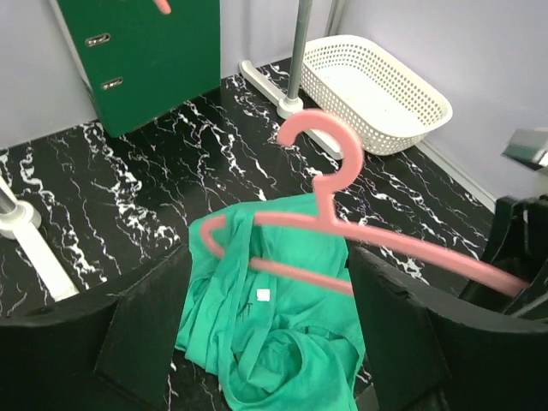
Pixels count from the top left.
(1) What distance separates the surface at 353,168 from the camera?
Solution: 278 mm
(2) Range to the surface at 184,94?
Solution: 737 mm
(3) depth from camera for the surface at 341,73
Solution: 883 mm
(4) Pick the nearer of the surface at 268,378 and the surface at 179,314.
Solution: the surface at 179,314
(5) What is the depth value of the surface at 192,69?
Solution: 706 mm
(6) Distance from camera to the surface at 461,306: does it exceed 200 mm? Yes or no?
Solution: no
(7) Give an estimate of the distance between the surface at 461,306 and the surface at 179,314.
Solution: 100 mm
